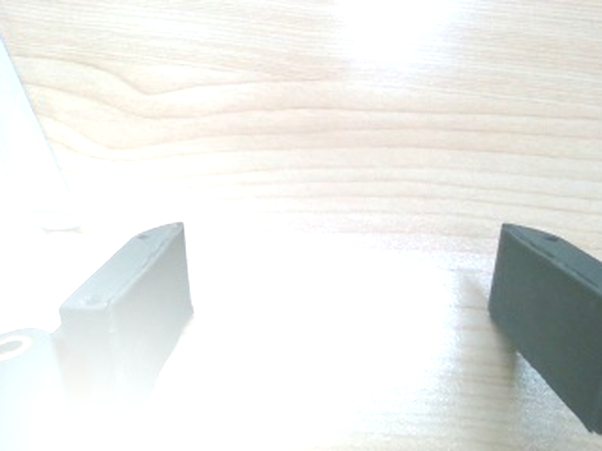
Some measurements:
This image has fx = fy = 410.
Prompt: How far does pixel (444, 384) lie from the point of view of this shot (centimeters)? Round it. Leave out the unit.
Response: 10

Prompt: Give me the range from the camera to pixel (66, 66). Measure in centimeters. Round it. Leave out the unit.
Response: 15

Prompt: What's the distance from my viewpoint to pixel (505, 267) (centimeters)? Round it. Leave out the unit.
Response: 9

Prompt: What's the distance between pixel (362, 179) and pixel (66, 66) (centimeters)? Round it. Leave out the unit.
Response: 12

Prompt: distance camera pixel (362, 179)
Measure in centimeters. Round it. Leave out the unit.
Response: 12

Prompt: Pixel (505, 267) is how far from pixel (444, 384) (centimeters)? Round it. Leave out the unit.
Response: 3

